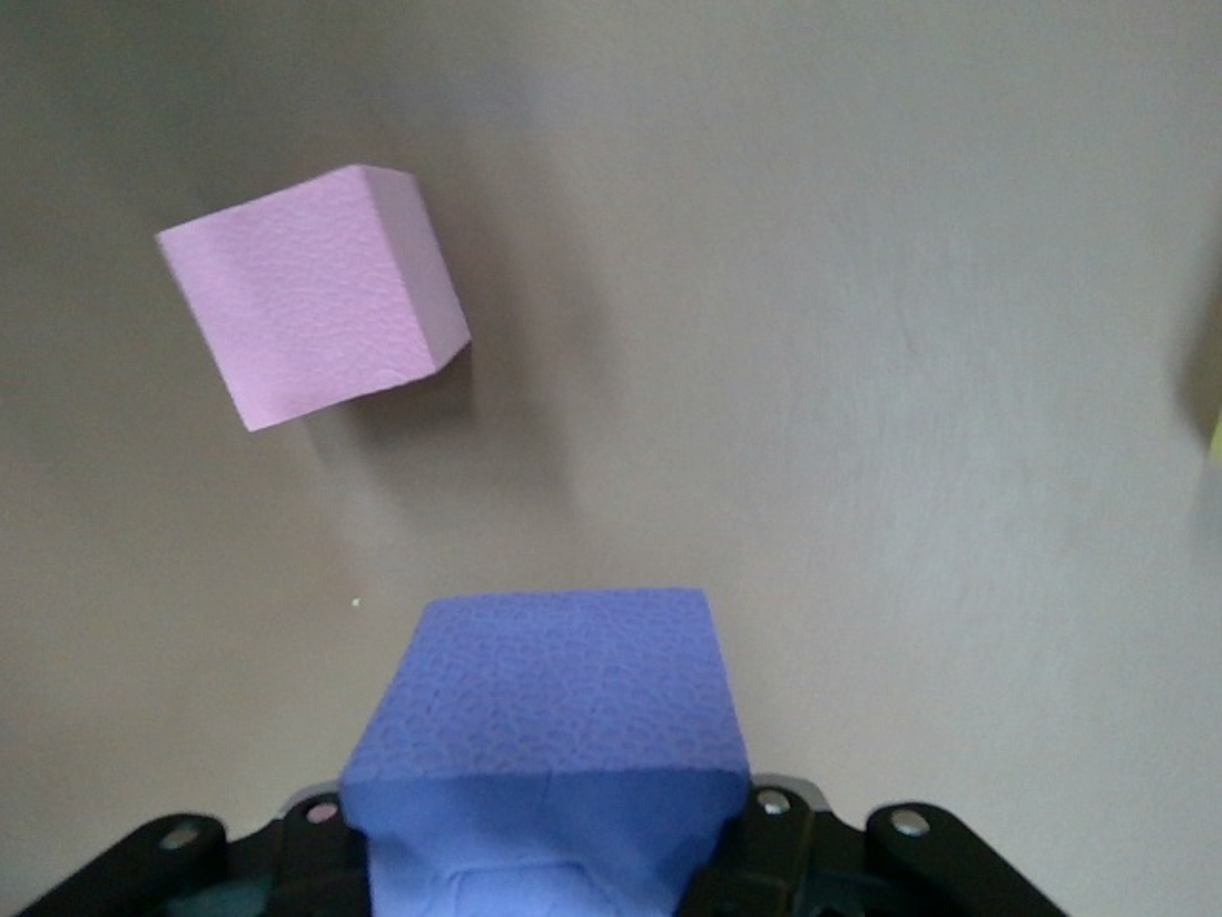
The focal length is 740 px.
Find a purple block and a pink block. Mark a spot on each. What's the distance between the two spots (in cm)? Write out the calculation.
Purple block: at (548, 759), depth ≈ 10.6 cm
Pink block: at (316, 285), depth ≈ 20.5 cm
Gap across the image ≈ 11.8 cm
Depth gap = 20.5 − 10.6 = 9.9 cm
Total distance = √(gap across the image² + depth gap²) = √(11.8² + 9.9²) = 15.4 cm
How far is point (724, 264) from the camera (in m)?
0.25
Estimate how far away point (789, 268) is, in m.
0.25
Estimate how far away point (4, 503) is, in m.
0.31
